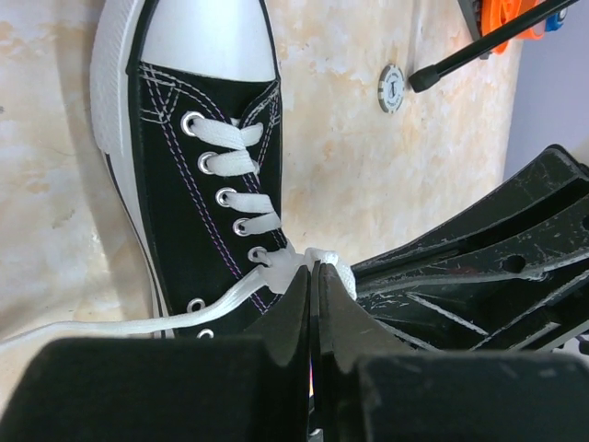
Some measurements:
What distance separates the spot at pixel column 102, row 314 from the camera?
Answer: 0.187m
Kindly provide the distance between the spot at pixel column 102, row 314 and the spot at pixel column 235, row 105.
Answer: 0.112m
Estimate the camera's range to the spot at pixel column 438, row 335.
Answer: 0.196m
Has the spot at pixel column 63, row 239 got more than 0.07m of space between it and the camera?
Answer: Yes
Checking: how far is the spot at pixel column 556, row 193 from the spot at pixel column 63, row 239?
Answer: 0.208m
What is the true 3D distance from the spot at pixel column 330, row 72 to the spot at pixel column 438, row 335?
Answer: 0.185m
